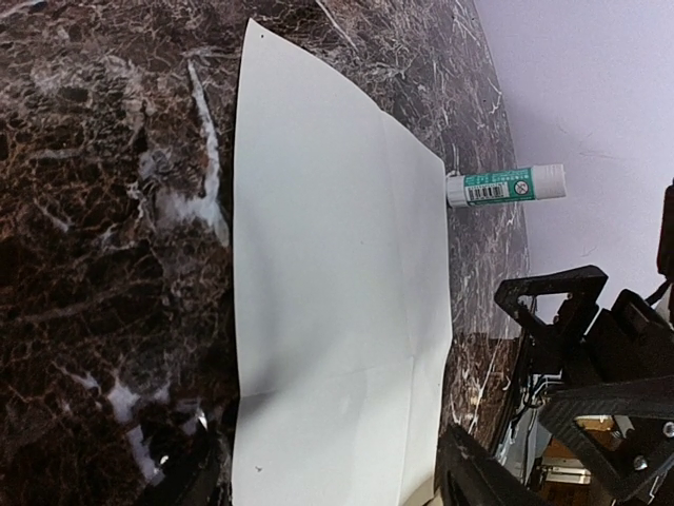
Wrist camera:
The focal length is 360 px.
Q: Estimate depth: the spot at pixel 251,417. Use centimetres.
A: 10.7 cm
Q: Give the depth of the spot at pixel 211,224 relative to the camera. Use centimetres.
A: 10.1 cm
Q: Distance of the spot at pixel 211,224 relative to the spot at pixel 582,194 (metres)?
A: 0.725 m
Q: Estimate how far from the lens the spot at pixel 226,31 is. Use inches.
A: 4.1 in
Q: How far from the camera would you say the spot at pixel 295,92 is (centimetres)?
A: 13.1 cm
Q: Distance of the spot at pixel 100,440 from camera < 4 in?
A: yep
